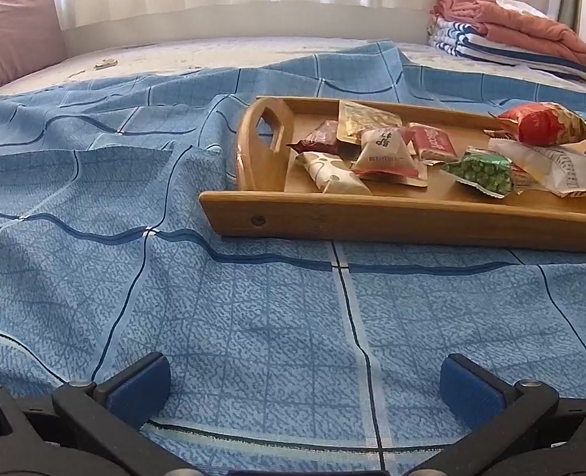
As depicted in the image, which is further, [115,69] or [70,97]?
[115,69]

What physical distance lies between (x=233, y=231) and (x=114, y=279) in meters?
0.070

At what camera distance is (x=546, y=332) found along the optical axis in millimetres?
165

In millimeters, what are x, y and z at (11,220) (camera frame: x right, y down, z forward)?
(-181, -13, 224)

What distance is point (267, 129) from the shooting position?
0.364 meters

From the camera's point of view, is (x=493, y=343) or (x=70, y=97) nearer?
(x=493, y=343)

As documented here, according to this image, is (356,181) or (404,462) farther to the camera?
(356,181)

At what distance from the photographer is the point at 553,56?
1141 millimetres

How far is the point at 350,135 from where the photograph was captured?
1.058 ft

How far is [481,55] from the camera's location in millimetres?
1188

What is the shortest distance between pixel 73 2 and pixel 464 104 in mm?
1635

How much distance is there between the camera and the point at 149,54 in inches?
46.49

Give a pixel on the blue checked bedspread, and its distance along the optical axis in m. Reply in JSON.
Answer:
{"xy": [255, 331], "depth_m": 0.166}

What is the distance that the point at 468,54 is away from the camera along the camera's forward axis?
1.213 m

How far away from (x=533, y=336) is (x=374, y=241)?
0.103 metres

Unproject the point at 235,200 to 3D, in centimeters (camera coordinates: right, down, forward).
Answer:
(-3.1, -2.0, 22.0)

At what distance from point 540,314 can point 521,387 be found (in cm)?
10.7

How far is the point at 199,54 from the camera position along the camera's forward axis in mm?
1058
